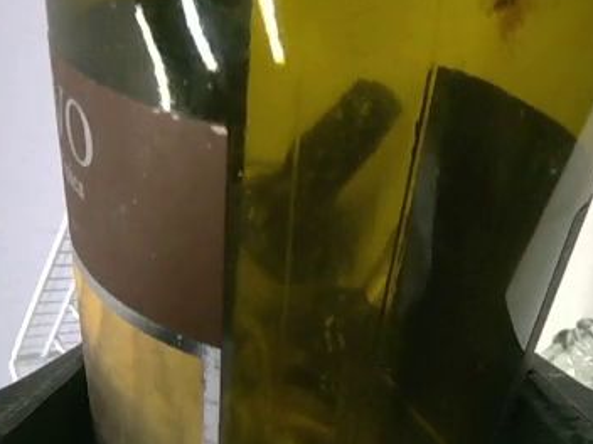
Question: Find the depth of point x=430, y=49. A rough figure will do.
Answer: approximately 7 centimeters

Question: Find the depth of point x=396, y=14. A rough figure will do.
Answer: approximately 7 centimeters

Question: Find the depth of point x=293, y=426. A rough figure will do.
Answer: approximately 8 centimeters

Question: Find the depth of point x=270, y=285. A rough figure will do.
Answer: approximately 8 centimeters

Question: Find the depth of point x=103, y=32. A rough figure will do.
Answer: approximately 7 centimeters

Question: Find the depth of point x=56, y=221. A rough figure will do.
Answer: approximately 67 centimeters

